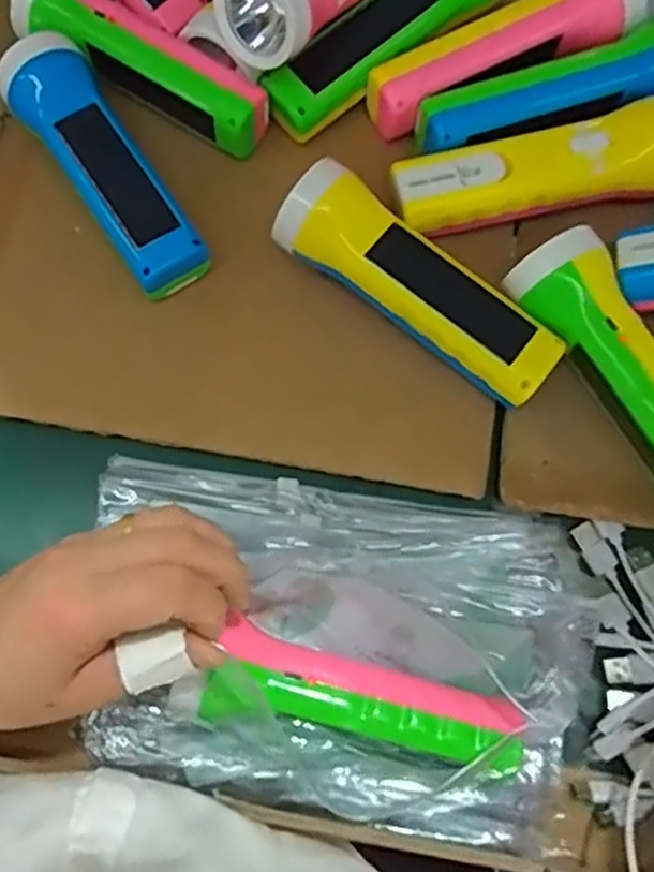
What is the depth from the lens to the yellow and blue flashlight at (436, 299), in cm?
39.9
